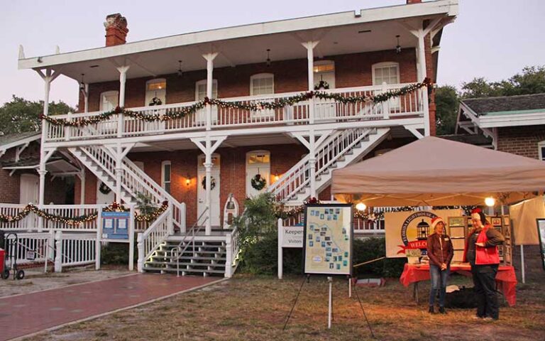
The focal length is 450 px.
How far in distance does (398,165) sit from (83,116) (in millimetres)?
14098

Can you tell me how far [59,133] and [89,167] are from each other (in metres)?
2.04

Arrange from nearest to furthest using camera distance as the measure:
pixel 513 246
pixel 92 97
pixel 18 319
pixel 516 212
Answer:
pixel 18 319 < pixel 516 212 < pixel 513 246 < pixel 92 97

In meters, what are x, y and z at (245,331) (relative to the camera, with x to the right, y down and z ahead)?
(-0.38, 2.26, 6.34)

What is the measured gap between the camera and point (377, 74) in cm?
1677

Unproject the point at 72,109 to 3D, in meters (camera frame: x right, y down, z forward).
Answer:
(-19.41, -5.88, 43.62)

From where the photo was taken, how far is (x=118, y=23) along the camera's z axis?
19812 millimetres

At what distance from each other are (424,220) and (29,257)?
11497 millimetres

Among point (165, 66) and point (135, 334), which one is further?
point (165, 66)

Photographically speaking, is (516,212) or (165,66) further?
(165,66)

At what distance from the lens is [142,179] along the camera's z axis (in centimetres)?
1778

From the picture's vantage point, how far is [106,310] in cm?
784

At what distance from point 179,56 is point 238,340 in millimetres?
13195

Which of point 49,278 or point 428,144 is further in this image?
point 49,278

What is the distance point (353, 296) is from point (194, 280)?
14.9 ft

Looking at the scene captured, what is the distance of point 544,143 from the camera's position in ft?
43.8

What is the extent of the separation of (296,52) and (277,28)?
98.5 inches

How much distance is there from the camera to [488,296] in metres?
7.05

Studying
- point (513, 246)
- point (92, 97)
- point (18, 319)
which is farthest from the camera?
point (92, 97)

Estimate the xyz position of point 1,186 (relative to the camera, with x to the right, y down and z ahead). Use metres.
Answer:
(-11.80, 0.69, 19.59)

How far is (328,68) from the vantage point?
1719 centimetres

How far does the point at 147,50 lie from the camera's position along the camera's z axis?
15961 millimetres

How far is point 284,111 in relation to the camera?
1498cm
